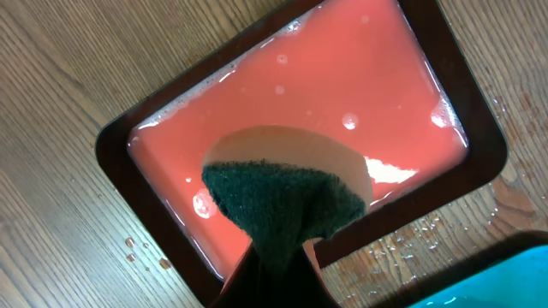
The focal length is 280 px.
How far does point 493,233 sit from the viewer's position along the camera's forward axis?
9.98 inches

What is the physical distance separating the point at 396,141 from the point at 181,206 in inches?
7.82

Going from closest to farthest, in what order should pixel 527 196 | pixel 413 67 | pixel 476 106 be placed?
1. pixel 476 106
2. pixel 413 67
3. pixel 527 196

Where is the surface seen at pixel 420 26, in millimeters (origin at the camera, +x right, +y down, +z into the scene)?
(110, -97, 208)

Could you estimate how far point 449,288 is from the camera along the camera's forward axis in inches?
10.19

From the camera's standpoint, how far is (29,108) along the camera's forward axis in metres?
0.253

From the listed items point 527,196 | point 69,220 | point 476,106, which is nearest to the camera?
point 476,106

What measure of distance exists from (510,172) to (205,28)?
0.963 ft

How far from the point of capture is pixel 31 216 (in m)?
0.273

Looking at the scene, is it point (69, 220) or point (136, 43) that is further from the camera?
point (69, 220)

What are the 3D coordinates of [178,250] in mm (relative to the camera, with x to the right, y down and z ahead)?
(-84, 83, 242)

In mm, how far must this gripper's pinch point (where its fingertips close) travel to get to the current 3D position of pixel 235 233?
172

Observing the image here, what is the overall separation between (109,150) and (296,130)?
154 mm

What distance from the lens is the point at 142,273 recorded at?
0.279 meters

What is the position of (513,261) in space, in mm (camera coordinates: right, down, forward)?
(218, 98, 252)

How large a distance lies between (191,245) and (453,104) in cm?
25.8

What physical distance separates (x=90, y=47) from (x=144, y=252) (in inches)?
7.75

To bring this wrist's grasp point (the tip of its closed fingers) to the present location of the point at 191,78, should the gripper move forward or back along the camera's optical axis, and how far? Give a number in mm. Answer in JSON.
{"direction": "forward", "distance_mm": 118}

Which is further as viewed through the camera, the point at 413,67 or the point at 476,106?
the point at 413,67

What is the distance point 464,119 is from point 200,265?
0.260m

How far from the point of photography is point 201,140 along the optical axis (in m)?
0.243

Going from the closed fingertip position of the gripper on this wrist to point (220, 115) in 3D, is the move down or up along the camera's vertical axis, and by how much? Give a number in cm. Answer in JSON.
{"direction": "up", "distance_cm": 6.7}

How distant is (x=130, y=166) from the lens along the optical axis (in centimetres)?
24.3

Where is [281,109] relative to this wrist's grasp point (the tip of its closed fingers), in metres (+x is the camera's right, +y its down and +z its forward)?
(0.007, -0.072, 0.140)

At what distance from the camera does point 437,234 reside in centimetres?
25.7

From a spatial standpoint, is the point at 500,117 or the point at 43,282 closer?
the point at 500,117

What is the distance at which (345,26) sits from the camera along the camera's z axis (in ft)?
0.721
